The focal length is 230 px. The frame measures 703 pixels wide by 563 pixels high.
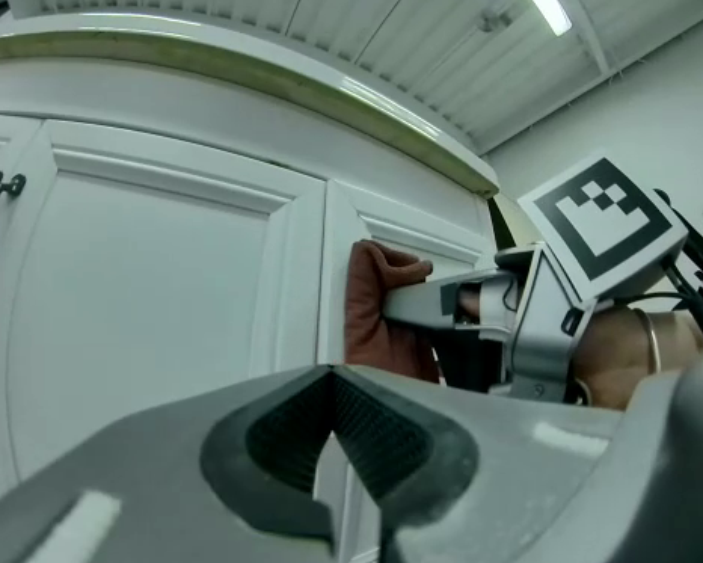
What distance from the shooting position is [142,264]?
12.2 cm

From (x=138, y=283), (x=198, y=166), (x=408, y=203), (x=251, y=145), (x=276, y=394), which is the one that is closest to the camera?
(x=276, y=394)

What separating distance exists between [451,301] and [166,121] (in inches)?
10.63

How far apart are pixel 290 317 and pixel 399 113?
0.278m

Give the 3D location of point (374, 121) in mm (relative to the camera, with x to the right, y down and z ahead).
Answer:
(33, -196, 240)

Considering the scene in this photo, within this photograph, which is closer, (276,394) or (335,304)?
(276,394)

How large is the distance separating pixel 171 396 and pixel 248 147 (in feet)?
0.701

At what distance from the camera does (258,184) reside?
17.3cm

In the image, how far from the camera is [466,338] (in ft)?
0.498

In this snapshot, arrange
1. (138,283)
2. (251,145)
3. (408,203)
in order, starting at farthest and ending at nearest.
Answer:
(408,203), (251,145), (138,283)

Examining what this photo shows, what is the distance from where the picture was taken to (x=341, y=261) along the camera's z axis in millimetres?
201

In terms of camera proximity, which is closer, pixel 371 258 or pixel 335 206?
pixel 371 258

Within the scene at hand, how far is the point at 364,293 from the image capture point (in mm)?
183

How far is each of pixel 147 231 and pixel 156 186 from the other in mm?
39

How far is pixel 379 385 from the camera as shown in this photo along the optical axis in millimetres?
92

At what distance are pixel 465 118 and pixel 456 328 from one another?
322.7 centimetres

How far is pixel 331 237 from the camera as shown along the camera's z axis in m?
0.198

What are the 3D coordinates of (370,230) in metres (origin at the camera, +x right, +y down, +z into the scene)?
(0.020, -0.052, 0.226)

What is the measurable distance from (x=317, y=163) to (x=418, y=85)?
106.78 inches

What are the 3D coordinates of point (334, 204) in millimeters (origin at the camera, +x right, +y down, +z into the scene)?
(-16, -72, 204)

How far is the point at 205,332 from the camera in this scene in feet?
0.466

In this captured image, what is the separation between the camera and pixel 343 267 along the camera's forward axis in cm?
20.1
